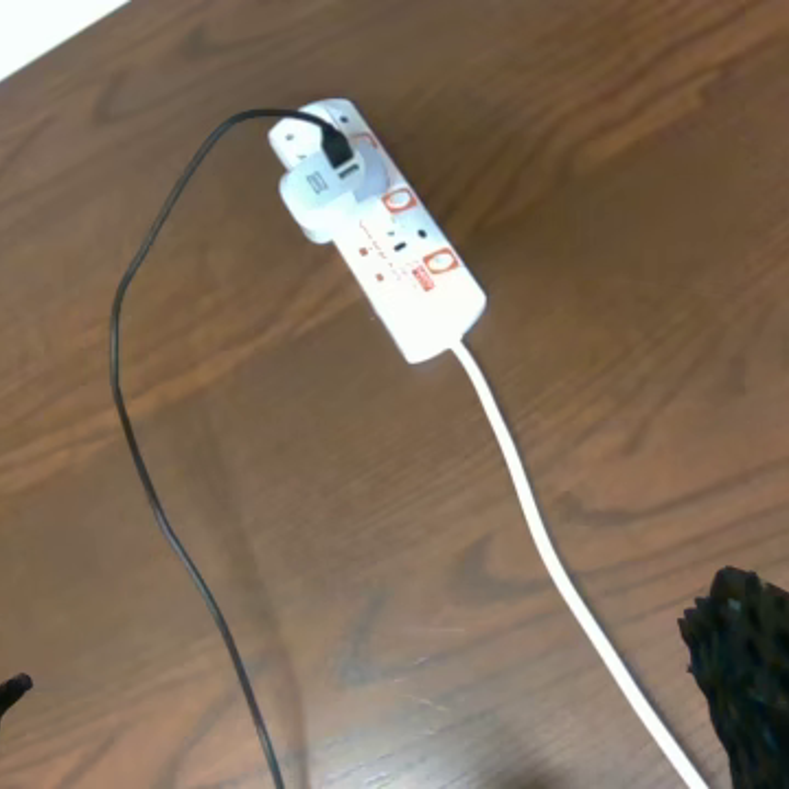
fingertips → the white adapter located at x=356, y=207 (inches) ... 16.2
